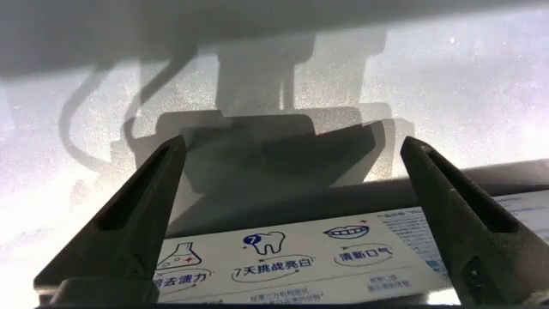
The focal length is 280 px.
The camera depth at point (214, 132) is 14.8 centimeters.
In camera coordinates, point (328, 214) has a depth of 17.1 centimeters.
Point (181, 97) lies at roughly 14.1 centimeters from the camera.
The depth of point (211, 69) is 13.9 centimeters.
Comparing point (136, 52) with point (332, 202), the object at greater depth is point (332, 202).
From the viewpoint of this photo, point (475, 19) is 14.6 centimeters away.
